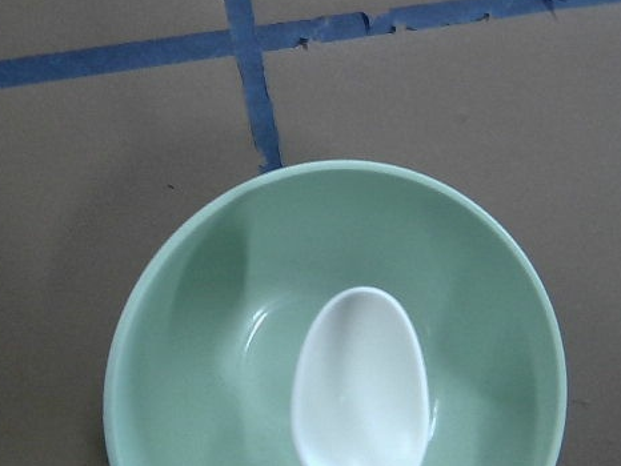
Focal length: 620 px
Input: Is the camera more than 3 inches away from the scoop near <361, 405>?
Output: yep
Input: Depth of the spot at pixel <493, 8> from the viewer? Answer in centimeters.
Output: Estimated at 25.4 centimeters.
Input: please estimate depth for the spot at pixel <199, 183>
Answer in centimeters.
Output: Around 22.7 centimeters.
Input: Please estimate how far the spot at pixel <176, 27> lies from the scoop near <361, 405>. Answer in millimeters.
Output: I get 151 millimeters.
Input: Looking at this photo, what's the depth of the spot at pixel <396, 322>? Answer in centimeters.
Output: About 18.1 centimeters.
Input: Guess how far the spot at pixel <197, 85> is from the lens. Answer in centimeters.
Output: It's roughly 23.0 centimeters from the lens.
